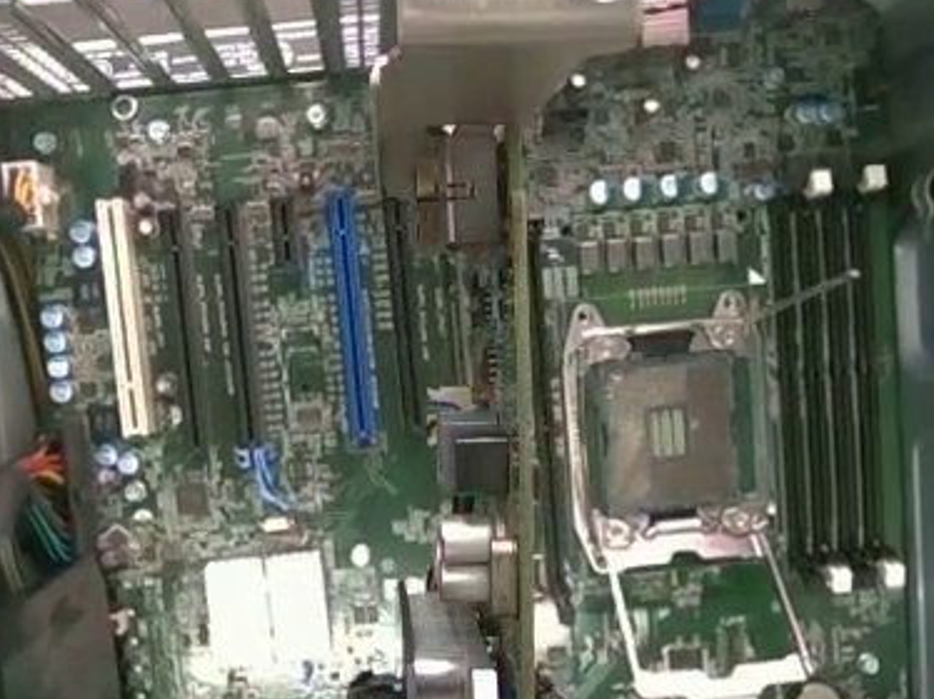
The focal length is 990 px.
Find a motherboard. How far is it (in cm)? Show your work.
Location: (265, 343)
Opposite edges: (96, 496), (893, 358)
Size in the image = sqrt((893 - 96)**2 + (496 - 358)**2) = 809 px
Actual size ~ 30.7 cm
Depth = focal length * actual size / size in the image = 990 * 30.7 / 809 = 37.6 cm
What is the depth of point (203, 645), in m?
0.376
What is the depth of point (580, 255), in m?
0.365
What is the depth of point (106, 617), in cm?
34.7
